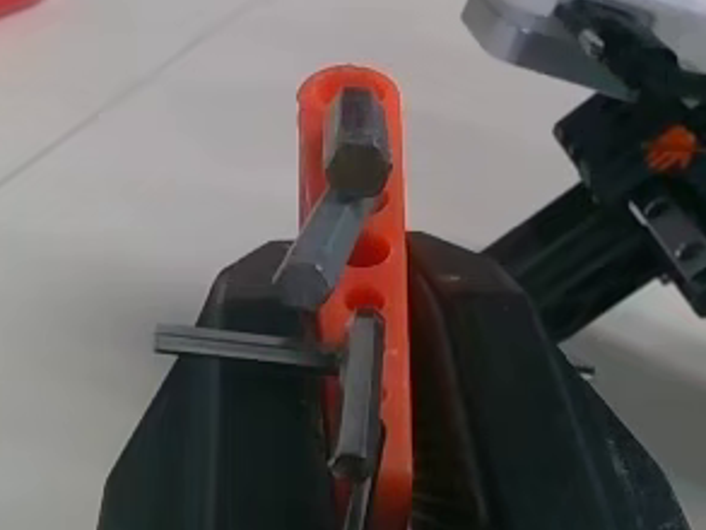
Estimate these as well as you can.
Operator: If I'm looking through this camera, how far away is the spot at (136, 78)? Reply in plain English.
Robot: The estimated depth of the spot at (136, 78) from the camera is 40 centimetres.
Operator: If I'm looking through this camera, how far away is the orange-red hex key holder near (348, 239)? Reply in plain English.
Robot: The estimated depth of the orange-red hex key holder near (348, 239) from the camera is 8 centimetres.
Operator: If I'm looking through this camera, how far away is the spot at (85, 1)? Reply in plain English.
Robot: The estimated depth of the spot at (85, 1) from the camera is 46 centimetres.
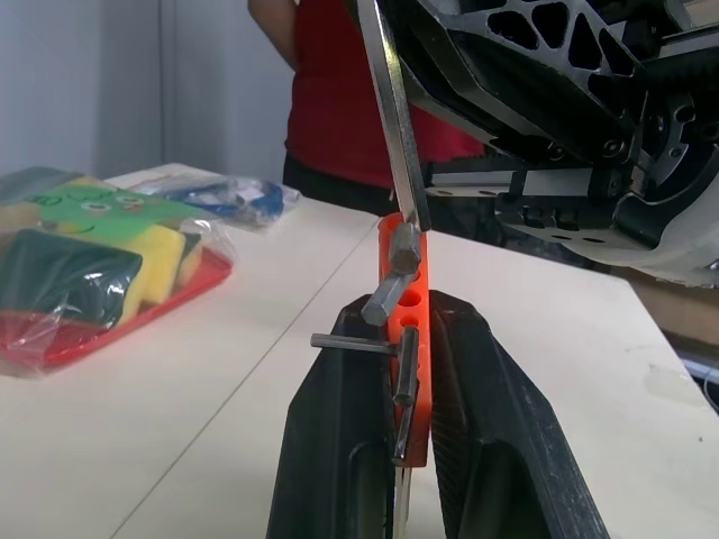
Operator: If I'm looking through this camera, how far away is the holder near (409, 288)? Reply in plain English.
Robot: The estimated depth of the holder near (409, 288) from the camera is 8 centimetres.
Operator: If I'm looking through this camera, how far away is the spot at (155, 70)? Reply in plain English.
Robot: The estimated depth of the spot at (155, 70) from the camera is 91 centimetres.
Operator: If I'm looking through this camera, how far away is the spot at (382, 67)? Reply in plain English.
Robot: The estimated depth of the spot at (382, 67) from the camera is 7 centimetres.
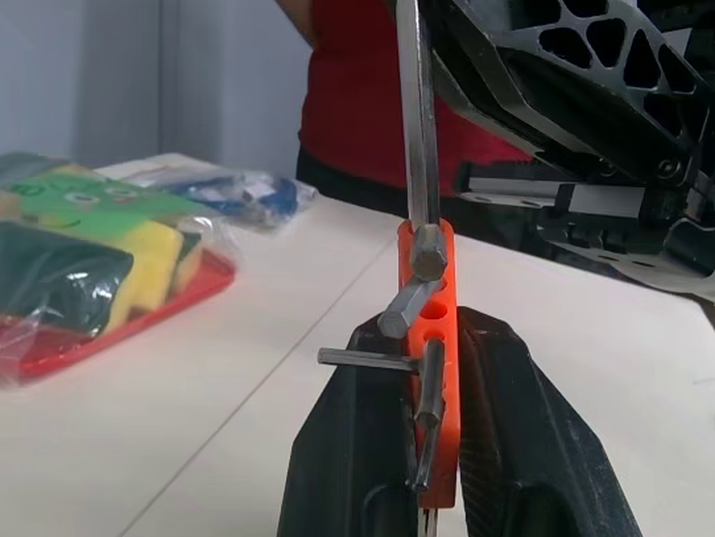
Operator: If I'm looking through this camera, how far away is the spot at (426, 145)? Reply in plain English.
Robot: The estimated depth of the spot at (426, 145) from the camera is 8 centimetres.
Operator: If I'm looking through this camera, how far away is the hex key holder near (432, 310)? Reply in plain English.
Robot: The estimated depth of the hex key holder near (432, 310) from the camera is 8 centimetres.
Operator: If I'm looking through this camera, how far away is the loose hex key near (412, 112)? Reply in plain English.
Robot: The estimated depth of the loose hex key near (412, 112) from the camera is 8 centimetres.
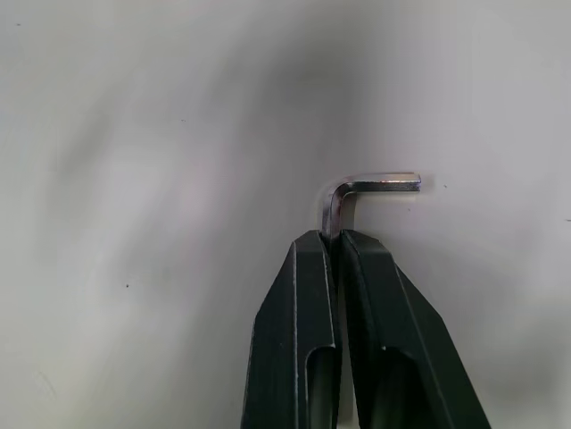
Operator: If I'm looking through this camera, how far away is the loose hex key near (379, 183)? Reply in plain English.
Robot: The estimated depth of the loose hex key near (379, 183) from the camera is 10 centimetres.
Operator: If I'm looking through this camera, how far away is the spot at (229, 138)? Reply in plain English.
Robot: The estimated depth of the spot at (229, 138) from the camera is 11 centimetres.
Operator: If I'm looking through this camera, how far away is the spot at (295, 62)? Reply in plain English.
Robot: The estimated depth of the spot at (295, 62) from the camera is 11 centimetres.
